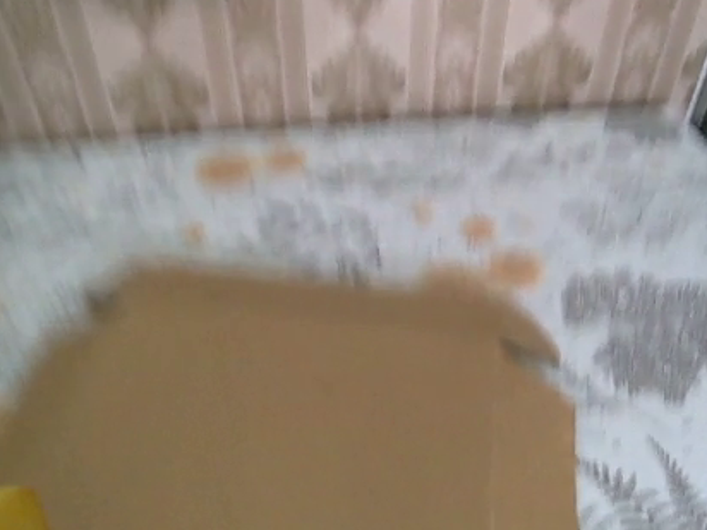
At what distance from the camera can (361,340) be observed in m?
0.335

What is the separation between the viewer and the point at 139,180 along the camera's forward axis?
44.5cm

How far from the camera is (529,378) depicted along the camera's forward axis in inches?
12.45

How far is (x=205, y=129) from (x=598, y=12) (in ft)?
0.967

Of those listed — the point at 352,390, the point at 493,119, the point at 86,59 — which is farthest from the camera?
the point at 493,119

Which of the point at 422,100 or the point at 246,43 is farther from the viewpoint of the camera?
the point at 422,100

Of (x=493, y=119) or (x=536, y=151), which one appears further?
(x=493, y=119)

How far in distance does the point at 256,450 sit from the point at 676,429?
191 mm

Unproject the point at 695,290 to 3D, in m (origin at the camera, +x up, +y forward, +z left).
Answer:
(-0.014, 0.365, -0.190)

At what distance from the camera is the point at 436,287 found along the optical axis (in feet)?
1.215

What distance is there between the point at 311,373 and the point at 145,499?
0.092 m

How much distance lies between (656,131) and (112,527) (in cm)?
43.3

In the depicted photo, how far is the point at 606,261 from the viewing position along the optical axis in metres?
0.383

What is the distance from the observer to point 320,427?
0.301 meters

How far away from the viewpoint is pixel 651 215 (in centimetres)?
41.3

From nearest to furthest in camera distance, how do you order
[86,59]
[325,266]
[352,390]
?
[352,390]
[325,266]
[86,59]

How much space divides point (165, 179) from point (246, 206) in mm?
64

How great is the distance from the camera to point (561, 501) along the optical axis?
27.5 centimetres

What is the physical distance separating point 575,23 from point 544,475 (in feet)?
1.090

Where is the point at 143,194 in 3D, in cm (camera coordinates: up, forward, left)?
(4.5, 43.4, 13.5)

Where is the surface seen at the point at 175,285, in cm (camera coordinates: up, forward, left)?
(-1.1, 37.3, 9.8)

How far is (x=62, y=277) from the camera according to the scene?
14.97 inches

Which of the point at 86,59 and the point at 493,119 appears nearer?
the point at 86,59
